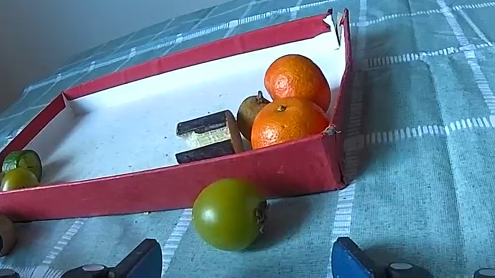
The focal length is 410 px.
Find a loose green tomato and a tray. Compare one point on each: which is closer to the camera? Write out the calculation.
Loose green tomato: at (228, 215), depth ≈ 17.7 cm
Tray: at (165, 193), depth ≈ 22.6 cm
Comparison: 17.7 < 22.6
Closer: loose green tomato
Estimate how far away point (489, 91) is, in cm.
22.4
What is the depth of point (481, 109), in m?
0.21
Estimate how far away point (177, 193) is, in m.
0.22
